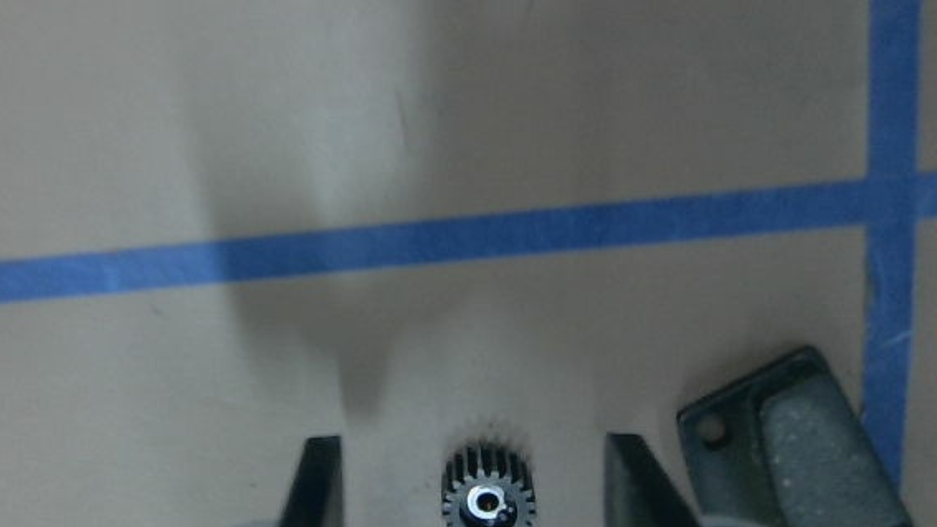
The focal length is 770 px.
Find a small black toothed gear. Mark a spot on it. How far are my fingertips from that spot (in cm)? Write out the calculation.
Where the fingertips would meet: at (472, 476), depth ≈ 16.0 cm
Small black toothed gear: at (486, 483), depth ≈ 17.4 cm
Ahead = object depth - fingertip depth = 17.4 - 16.0 = 1.4 cm
Right of the fingertips ≈ 0.4 cm
Down from the fingertips ≈ 0.7 cm
Total distance = √(ahead² + right² + down²) = √(1.4² + 0.4² + 0.7²) = 1.6 cm
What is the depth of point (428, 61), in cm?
15.8
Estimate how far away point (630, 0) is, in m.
0.15
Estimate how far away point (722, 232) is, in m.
0.16
